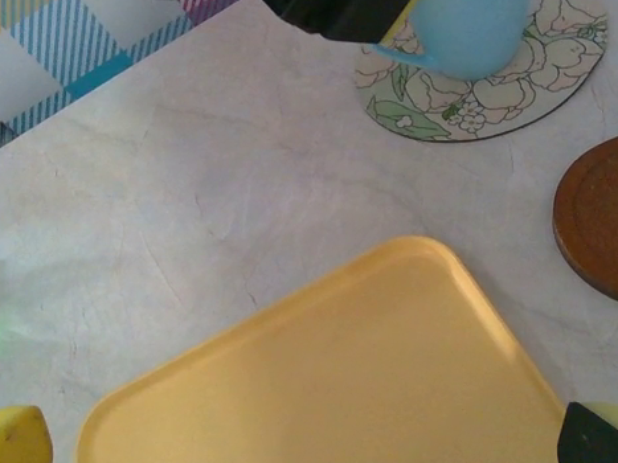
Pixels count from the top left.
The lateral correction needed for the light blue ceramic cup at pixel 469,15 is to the right.
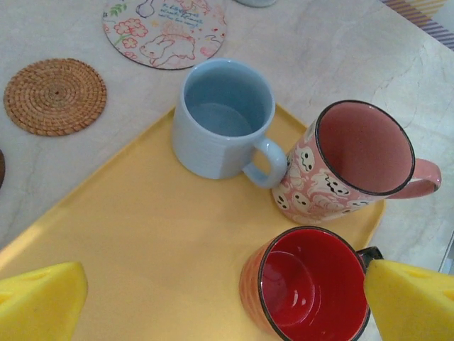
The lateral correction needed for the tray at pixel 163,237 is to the left.
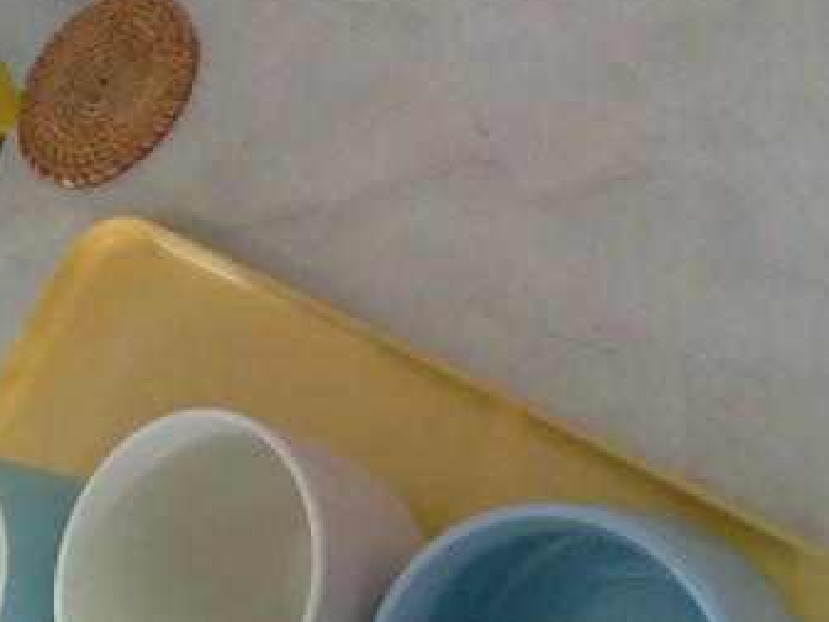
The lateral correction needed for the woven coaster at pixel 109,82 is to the left.
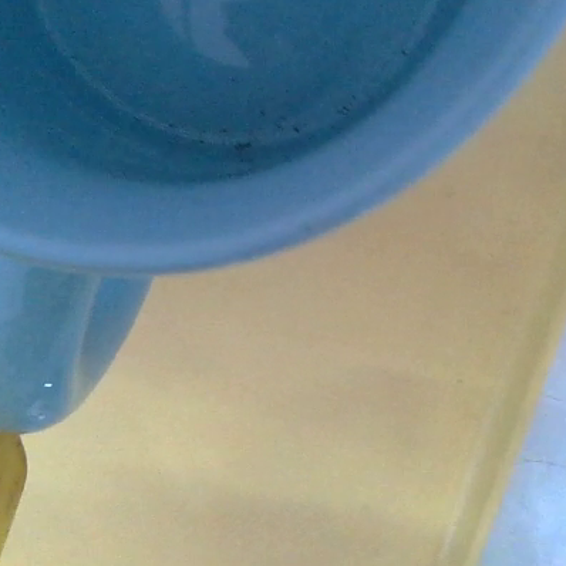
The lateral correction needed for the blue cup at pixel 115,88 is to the left.
